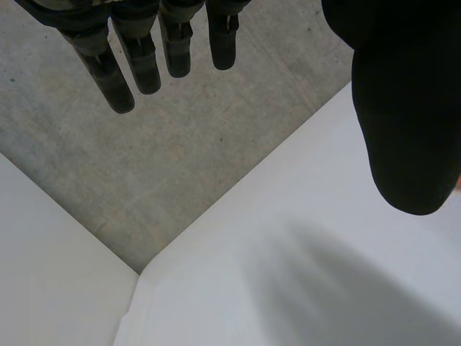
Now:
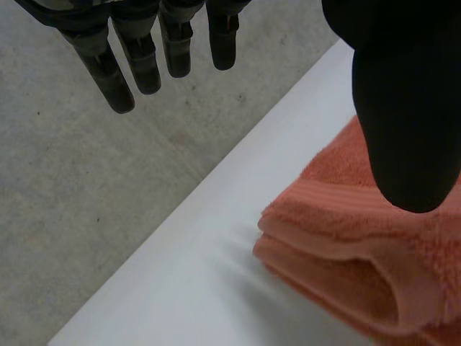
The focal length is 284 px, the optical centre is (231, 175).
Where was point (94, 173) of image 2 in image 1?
[221, 96]
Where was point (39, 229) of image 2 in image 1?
[176, 142]
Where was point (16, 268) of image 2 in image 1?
[159, 172]
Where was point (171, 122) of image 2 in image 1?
[291, 50]
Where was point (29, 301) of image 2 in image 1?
[166, 200]
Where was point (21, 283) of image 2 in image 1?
[162, 185]
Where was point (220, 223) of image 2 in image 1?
[353, 137]
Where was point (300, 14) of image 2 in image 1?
out of view
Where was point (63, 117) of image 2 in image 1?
[197, 42]
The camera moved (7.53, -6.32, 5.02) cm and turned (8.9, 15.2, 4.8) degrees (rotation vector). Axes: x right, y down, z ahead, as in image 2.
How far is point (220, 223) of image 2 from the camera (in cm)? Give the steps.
Same point in image 1: (353, 137)
Lens distortion: small
Corrected for the turn = (353, 137) rotated by (-8.9, -15.2, -4.8) degrees = (269, 176)
Shift in x = 269 - 220 = 49 px
Pixels from centre = 269 - 231 = 38 px
Depth = (focal length · move right - pixels from centre · move ahead) / shift = (284 · 7.53 - 38 · 5.02) / 49 = (2138.52 - 190.76) / 49 = 1947.76 / 49 = 39.8 cm
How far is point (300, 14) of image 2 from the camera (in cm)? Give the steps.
Same point in image 1: out of view, so can't triangulate
Estimated depth ≈ 76.1 cm
